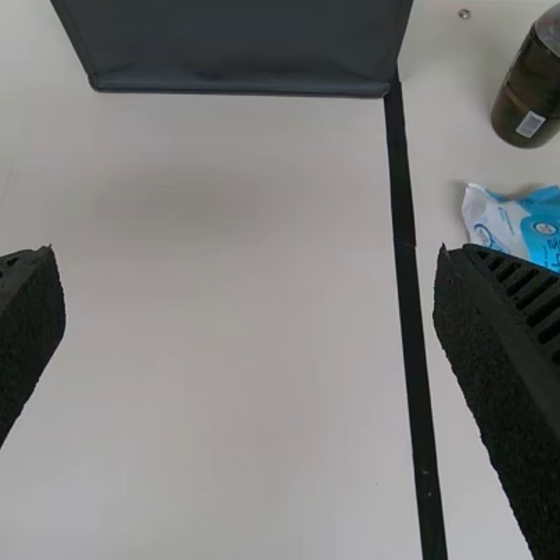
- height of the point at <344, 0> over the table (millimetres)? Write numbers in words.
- one hundred twenty-two millimetres
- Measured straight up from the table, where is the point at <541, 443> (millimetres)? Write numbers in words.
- three hundred sixty-three millimetres
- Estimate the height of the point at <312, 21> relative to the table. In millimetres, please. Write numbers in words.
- ninety-eight millimetres
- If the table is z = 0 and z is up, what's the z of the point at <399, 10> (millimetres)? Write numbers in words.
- one hundred fourteen millimetres
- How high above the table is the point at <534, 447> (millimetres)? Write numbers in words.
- three hundred sixty-one millimetres
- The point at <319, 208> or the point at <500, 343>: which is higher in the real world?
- the point at <500, 343>
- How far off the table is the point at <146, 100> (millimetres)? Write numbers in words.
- zero millimetres
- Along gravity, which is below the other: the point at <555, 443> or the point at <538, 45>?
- the point at <538, 45>
